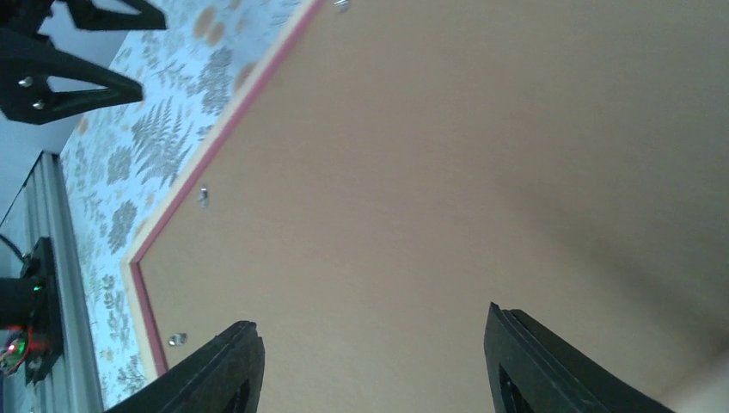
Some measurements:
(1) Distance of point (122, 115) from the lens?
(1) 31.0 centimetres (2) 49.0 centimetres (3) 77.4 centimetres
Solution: (2) 49.0 centimetres
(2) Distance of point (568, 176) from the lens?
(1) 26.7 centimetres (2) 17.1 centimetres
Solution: (2) 17.1 centimetres
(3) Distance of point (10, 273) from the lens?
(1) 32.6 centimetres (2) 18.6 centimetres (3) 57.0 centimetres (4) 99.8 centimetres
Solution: (3) 57.0 centimetres
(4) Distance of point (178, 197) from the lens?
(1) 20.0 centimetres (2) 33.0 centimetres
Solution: (2) 33.0 centimetres
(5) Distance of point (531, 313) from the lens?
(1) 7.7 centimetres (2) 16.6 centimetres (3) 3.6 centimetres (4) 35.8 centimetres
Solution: (2) 16.6 centimetres
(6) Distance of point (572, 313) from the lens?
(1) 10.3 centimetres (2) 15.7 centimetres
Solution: (2) 15.7 centimetres
